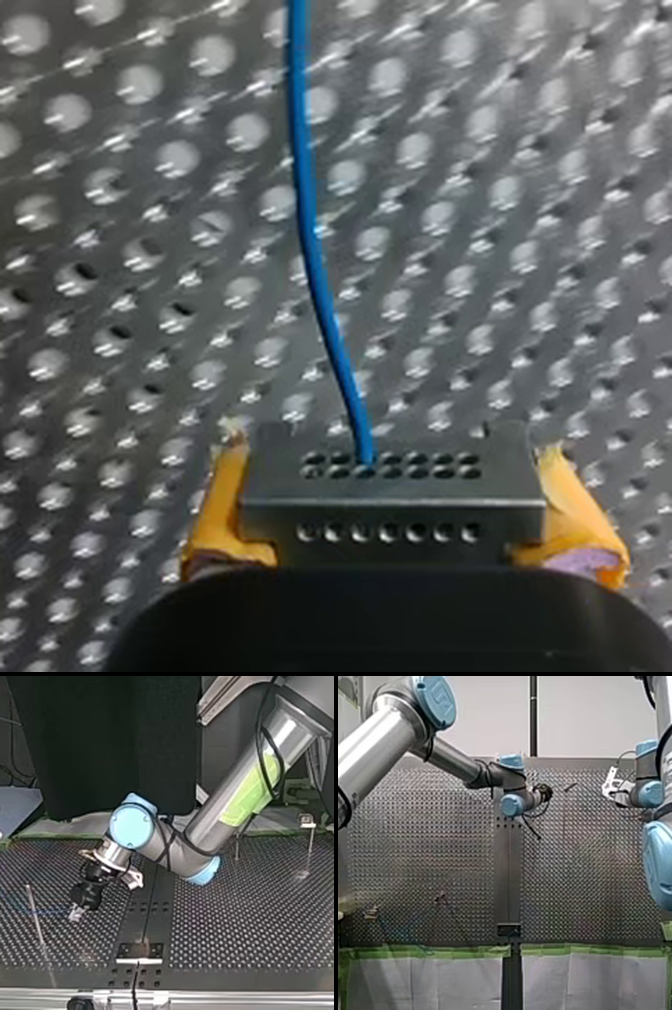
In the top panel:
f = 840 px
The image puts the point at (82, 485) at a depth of 262 millimeters.
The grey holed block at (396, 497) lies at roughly 111 millimeters from the camera.
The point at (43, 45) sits 213 millimeters from the camera.
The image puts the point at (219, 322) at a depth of 243 millimeters.
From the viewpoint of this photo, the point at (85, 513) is 266 millimeters away.
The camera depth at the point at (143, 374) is 248 millimeters.
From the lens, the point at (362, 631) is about 76 millimeters away.
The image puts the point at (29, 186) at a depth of 226 millimeters.
